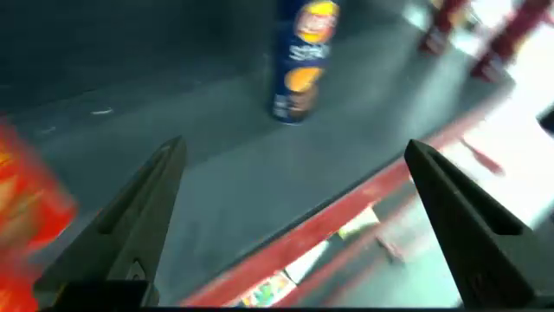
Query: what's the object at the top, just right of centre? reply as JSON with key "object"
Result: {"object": "blue Lay's chip canister"}
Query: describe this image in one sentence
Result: A blurry, tilted wrist-cam view of a dark grey surface with a red edge, with a blue Lay's canister standing near the top, a bright red-orange item at the left, dark red objects at the upper right and two black gripper fingers in the foreground.
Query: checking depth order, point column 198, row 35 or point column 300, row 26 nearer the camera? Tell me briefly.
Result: Point column 300, row 26, by the look of it.
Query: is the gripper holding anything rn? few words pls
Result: No, nothing between the jaws
